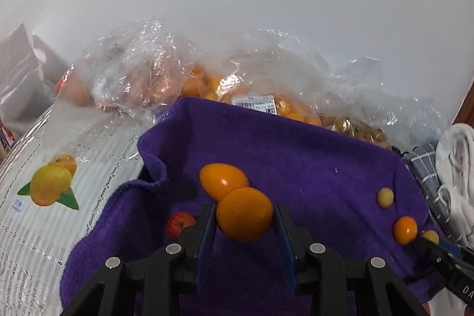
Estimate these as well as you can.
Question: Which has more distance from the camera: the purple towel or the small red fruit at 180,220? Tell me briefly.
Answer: The purple towel.

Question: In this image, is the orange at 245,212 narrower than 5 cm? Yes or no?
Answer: Yes

